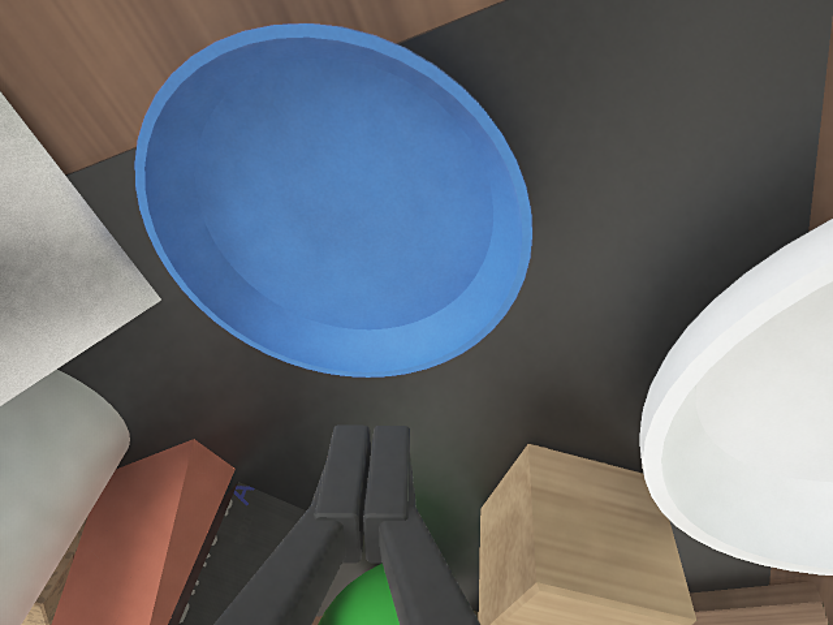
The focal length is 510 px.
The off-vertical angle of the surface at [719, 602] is 0 deg.
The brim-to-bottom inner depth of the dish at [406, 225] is 1.1 centimeters.
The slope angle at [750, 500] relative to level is 45 deg.
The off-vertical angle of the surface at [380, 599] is 20 deg.
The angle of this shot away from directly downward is 41 deg.
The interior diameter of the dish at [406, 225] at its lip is 8.3 centimeters.
